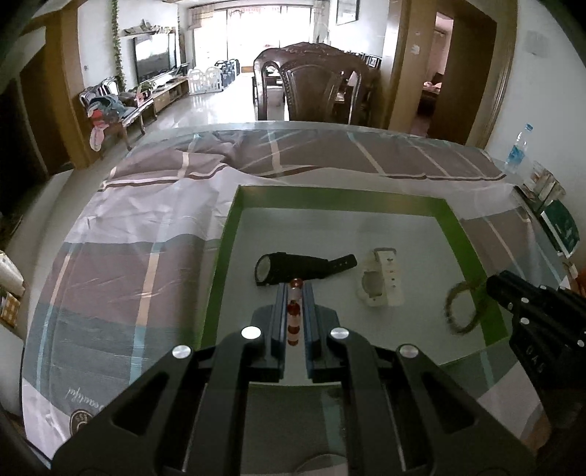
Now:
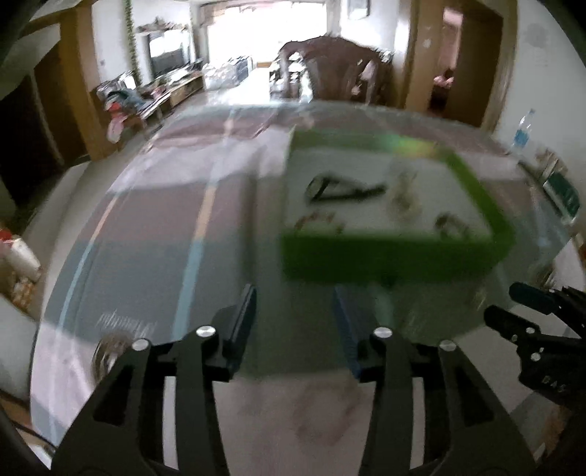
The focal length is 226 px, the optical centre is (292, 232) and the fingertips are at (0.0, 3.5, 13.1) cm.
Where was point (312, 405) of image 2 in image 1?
out of view
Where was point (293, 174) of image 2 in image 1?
[241, 242]
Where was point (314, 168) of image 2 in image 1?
[267, 235]
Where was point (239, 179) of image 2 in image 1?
[184, 243]
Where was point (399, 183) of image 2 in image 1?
[372, 258]
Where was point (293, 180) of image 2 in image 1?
[240, 252]
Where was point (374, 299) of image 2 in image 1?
[324, 409]
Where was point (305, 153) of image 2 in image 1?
[257, 212]
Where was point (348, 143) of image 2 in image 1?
[310, 200]
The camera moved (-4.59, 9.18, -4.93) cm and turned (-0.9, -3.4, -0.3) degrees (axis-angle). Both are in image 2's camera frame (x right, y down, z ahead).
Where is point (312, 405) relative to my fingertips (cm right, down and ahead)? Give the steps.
Same point in image 1: out of view, so can't triangulate
Estimated depth ≈ 14.6 cm
Right of the camera ≈ 1.6 cm
Down from the camera ≈ 14.4 cm
Offset = (right, down, depth) - fingertips = (1.6, 14.4, 14.6) - (0.0, 3.5, 13.1) = (1.6, 10.9, 1.5) cm
Would the fingertips close on that exact spot? no
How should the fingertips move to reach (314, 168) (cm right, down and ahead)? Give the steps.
Same point in image 1: (267, 235)
Lens distortion: small
With the camera's turn undone = (267, 235) rotated by (0.9, 3.4, 0.3) degrees = (280, 231)
Disparity in y = 231 - 168 = 63 px
Pixels from centre = 231 - 232 = -1 px
Depth = (focal length × move down - pixels from centre × move ahead) / disparity = (226 × 9.18 - (-1) × (-4.93)) / 63 = (2074.68 - 4.93) / 63 = 2069.75 / 63 = 32.9 cm
Right of the camera ≈ 3.2 cm
Down from the camera ≈ -9.5 cm
Offset = (right, down, depth) - fingertips = (3.2, -9.5, 32.9) - (0.0, 3.5, 13.1) = (3.2, -13.0, 19.8) cm
Would the fingertips close on that exact spot? no
